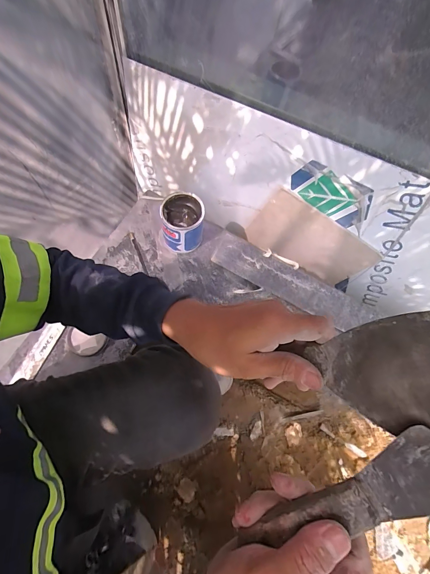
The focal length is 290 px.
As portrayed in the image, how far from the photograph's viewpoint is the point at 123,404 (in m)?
0.316

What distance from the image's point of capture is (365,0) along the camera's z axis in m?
0.449

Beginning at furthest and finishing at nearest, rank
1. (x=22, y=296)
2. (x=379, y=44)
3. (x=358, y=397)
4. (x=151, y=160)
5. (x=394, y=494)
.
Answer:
(x=151, y=160)
(x=379, y=44)
(x=22, y=296)
(x=358, y=397)
(x=394, y=494)

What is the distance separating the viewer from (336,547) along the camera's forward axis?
0.643 feet

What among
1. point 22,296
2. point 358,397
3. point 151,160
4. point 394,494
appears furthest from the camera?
point 151,160

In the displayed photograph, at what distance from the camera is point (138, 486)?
0.704 metres

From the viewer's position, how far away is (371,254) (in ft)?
2.836

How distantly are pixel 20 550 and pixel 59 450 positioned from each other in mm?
131

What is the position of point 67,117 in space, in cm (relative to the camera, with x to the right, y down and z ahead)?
(-37.9, -43.4, 69.1)

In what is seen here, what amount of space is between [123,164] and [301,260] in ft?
2.358

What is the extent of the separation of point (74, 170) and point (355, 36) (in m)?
0.720

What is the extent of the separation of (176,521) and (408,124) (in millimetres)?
979

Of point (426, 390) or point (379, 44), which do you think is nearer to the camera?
point (426, 390)

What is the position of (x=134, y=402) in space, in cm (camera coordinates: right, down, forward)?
(-8.7, 12.0, 31.2)

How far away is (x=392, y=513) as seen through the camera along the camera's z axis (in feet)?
0.667

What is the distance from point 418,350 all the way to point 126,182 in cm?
112.7

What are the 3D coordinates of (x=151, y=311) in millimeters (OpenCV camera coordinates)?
(-62, 22, 277)

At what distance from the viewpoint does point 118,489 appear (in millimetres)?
694

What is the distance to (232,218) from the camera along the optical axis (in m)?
0.999

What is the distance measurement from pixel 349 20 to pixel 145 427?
0.683m

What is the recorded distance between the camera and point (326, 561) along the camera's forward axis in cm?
19.4

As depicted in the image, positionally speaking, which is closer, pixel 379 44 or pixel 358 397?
pixel 358 397
